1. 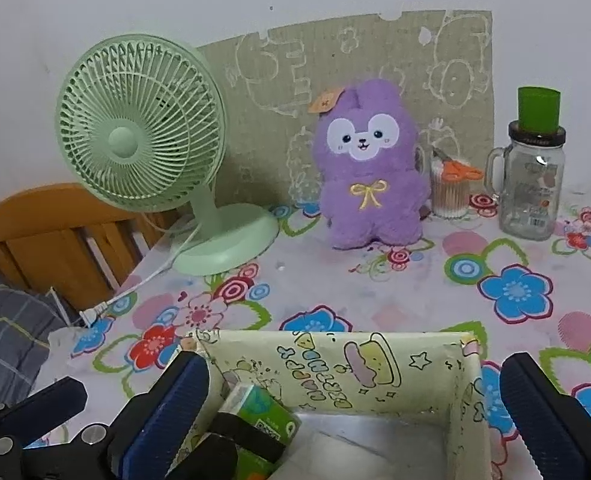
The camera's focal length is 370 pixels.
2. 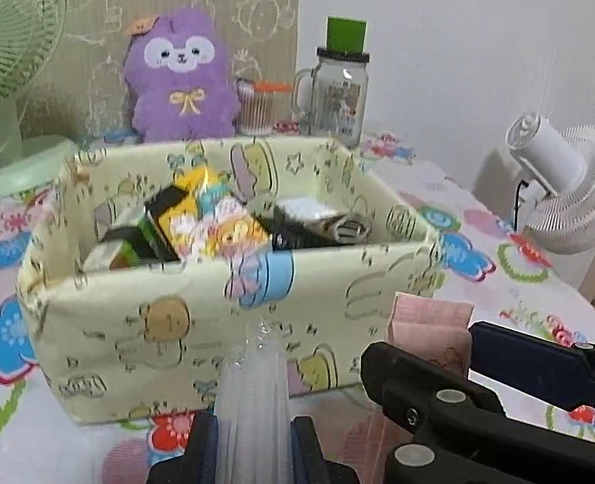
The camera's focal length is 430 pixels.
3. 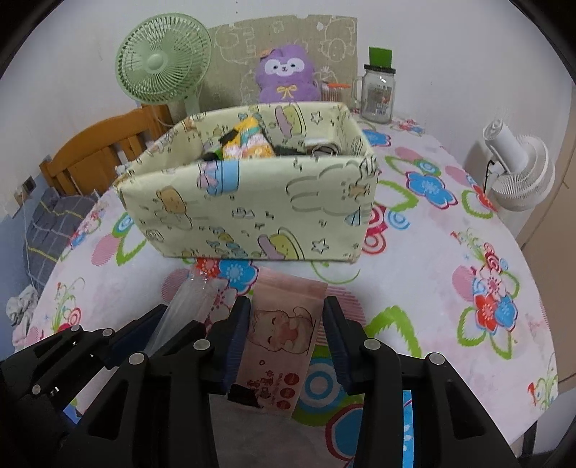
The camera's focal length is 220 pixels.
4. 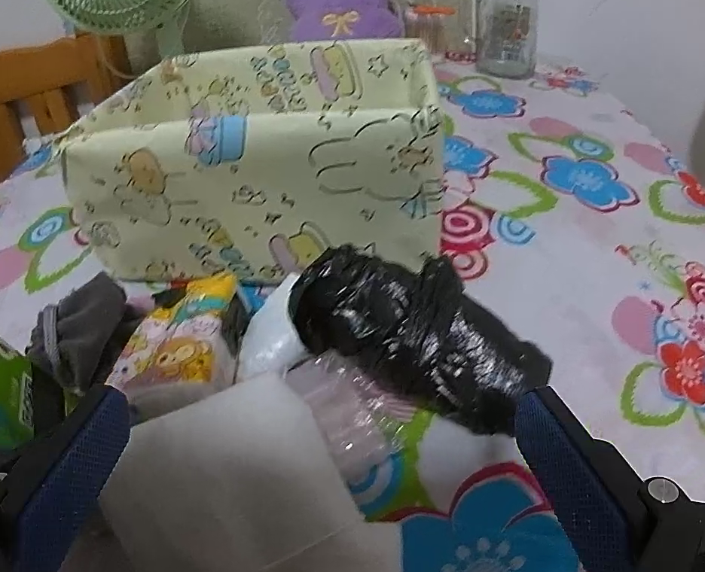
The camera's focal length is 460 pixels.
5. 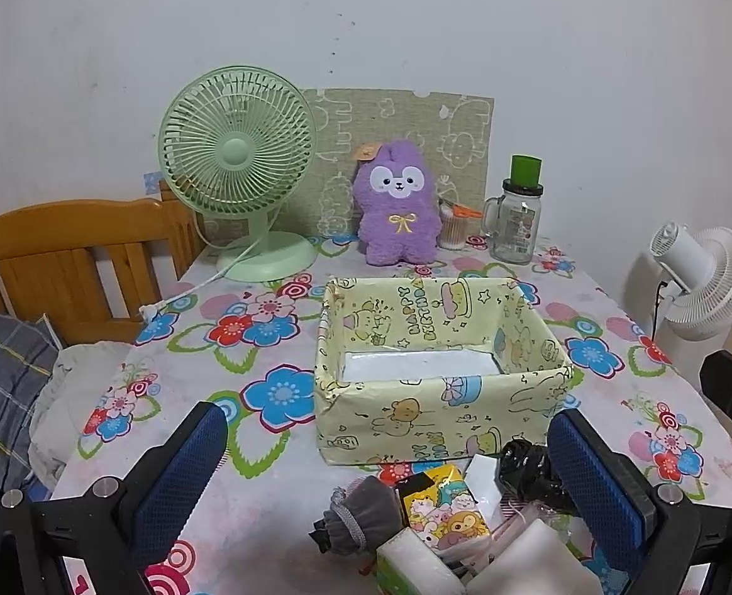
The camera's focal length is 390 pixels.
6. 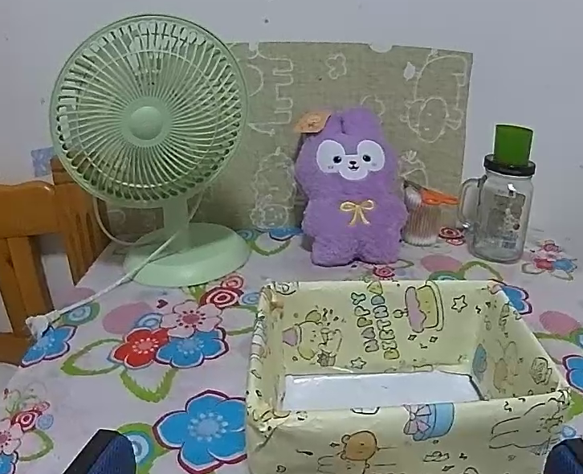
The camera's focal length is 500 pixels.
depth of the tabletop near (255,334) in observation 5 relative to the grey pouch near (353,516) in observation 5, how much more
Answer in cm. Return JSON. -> {"result_cm": 24}
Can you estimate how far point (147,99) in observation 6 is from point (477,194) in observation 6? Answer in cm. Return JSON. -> {"result_cm": 44}
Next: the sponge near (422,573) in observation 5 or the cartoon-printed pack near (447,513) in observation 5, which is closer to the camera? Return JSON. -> {"result": "sponge"}
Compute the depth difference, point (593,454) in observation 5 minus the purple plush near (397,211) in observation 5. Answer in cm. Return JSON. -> {"result_cm": -53}
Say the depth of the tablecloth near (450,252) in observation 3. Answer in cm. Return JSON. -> {"result_cm": 18}
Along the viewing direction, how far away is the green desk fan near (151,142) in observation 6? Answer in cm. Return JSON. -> {"result_cm": 49}
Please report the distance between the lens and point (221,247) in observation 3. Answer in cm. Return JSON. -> {"result_cm": 18}
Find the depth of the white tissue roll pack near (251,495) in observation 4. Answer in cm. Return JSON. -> {"result_cm": 12}
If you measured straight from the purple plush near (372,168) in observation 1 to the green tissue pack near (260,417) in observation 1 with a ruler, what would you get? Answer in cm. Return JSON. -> {"result_cm": 31}
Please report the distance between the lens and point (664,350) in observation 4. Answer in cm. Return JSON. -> {"result_cm": 19}
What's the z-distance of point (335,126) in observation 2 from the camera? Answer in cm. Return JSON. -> {"result_cm": 57}
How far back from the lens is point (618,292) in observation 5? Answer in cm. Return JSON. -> {"result_cm": 85}
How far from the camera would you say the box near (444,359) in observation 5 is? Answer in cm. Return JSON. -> {"result_cm": 41}
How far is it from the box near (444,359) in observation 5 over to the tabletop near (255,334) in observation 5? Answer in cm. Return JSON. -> {"result_cm": 23}
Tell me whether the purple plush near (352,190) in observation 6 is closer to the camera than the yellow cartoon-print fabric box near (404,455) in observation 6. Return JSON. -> {"result": false}
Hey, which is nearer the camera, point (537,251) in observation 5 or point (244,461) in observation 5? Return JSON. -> {"result": "point (244,461) in observation 5"}
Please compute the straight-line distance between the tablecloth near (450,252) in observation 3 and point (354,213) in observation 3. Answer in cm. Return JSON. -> {"result_cm": 13}
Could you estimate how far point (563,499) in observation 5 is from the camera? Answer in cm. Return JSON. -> {"result_cm": 23}
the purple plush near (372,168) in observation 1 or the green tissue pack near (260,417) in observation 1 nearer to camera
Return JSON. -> {"result": "green tissue pack"}
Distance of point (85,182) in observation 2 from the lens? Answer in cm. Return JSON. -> {"result_cm": 26}
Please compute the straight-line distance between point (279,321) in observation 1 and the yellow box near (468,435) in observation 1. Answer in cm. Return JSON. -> {"result_cm": 25}
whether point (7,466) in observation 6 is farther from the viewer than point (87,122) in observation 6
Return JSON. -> {"result": false}
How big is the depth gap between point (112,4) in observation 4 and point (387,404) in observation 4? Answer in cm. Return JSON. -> {"result_cm": 21}
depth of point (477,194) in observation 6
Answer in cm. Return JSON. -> {"result_cm": 64}
